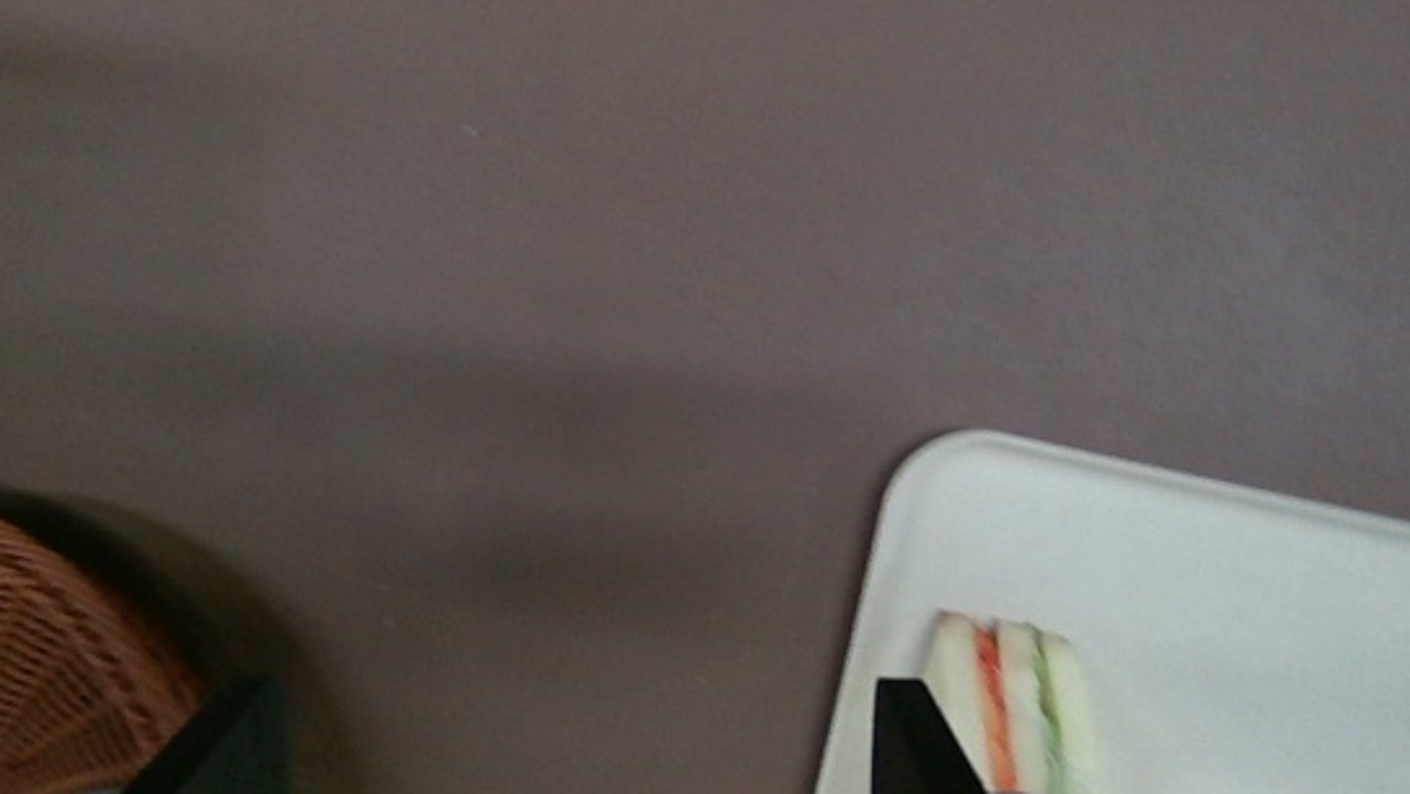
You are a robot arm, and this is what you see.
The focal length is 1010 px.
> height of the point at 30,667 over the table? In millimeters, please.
18
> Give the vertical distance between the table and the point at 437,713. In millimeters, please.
0
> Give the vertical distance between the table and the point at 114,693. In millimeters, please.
16
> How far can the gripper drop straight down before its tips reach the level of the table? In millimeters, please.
213
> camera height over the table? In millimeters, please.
369
